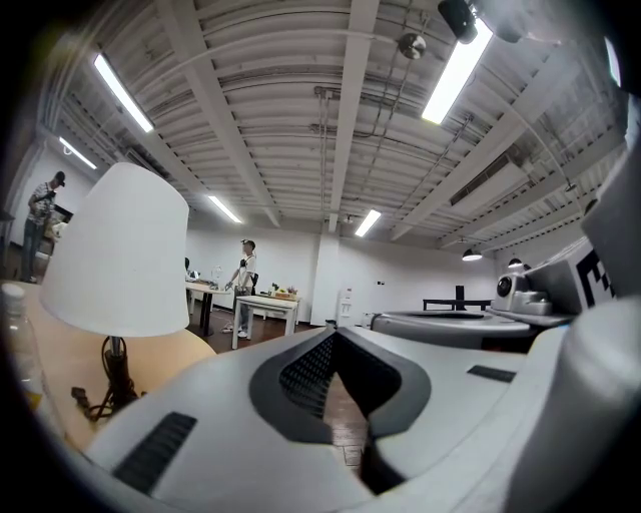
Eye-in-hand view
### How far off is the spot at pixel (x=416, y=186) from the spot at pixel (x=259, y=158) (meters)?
About 2.70 m

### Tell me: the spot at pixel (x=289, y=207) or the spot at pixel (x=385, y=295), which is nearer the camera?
The spot at pixel (x=289, y=207)

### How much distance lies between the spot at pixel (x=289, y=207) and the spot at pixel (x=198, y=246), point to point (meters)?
About 3.07 m

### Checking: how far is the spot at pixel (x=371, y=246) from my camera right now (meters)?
About 4.02 m

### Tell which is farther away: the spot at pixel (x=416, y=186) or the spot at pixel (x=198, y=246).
The spot at pixel (x=198, y=246)

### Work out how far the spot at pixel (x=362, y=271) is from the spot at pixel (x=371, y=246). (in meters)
About 0.71 m

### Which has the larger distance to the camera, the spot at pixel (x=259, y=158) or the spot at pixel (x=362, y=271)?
The spot at pixel (x=362, y=271)

